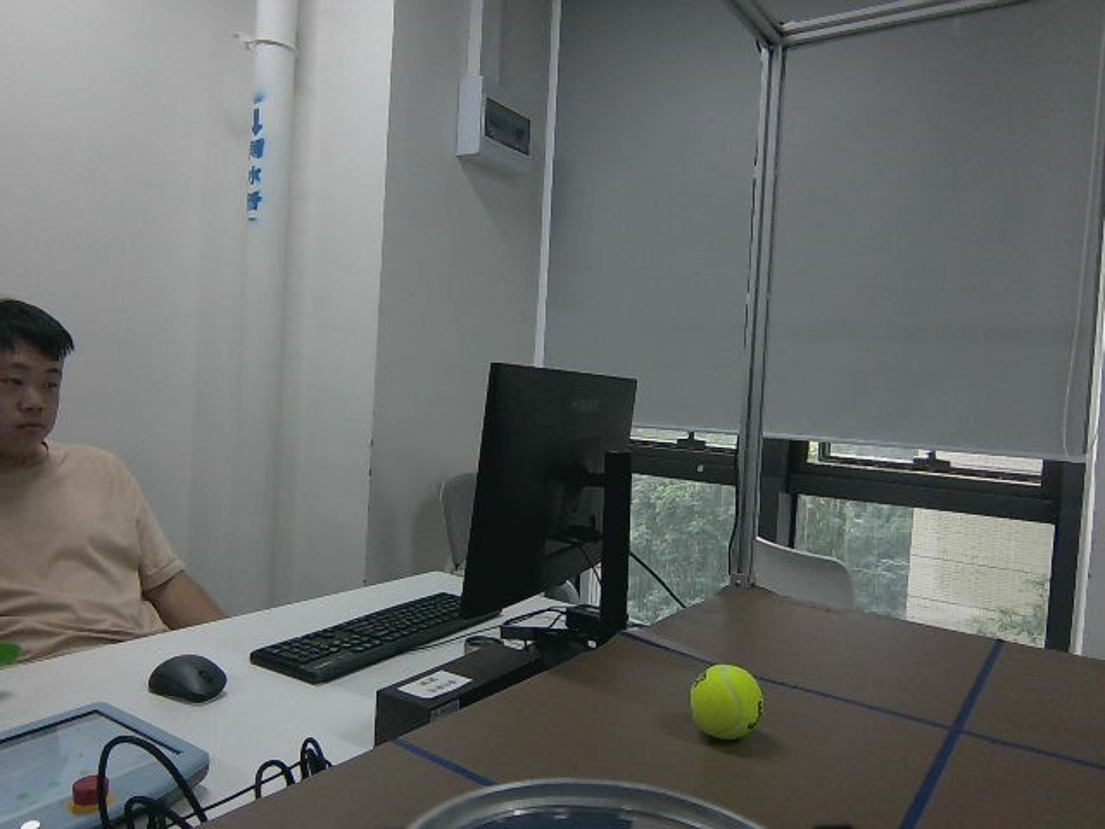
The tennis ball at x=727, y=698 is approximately 7 cm in width.
